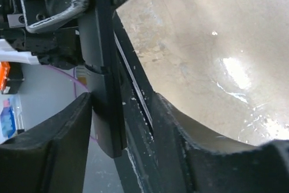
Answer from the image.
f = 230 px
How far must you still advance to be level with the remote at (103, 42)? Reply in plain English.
Only counting the approach direction, the remote at (103, 42) is forward of the fingertip plane by 0.6 cm.
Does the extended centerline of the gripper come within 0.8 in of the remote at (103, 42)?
No.
